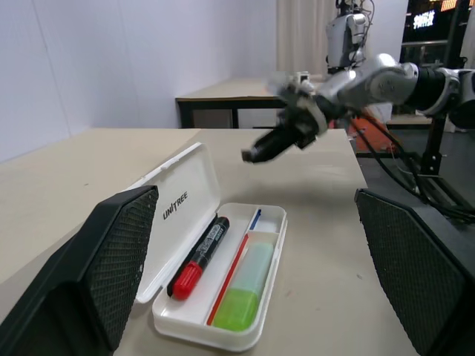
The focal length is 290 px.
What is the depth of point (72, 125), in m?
0.831
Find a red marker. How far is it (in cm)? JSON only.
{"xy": [190, 276], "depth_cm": 26.2}
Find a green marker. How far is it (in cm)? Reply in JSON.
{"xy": [240, 304], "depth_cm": 23.5}
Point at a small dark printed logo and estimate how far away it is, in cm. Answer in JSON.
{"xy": [179, 202], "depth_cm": 30.5}
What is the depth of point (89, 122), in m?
0.888
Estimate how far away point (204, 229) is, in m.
0.336
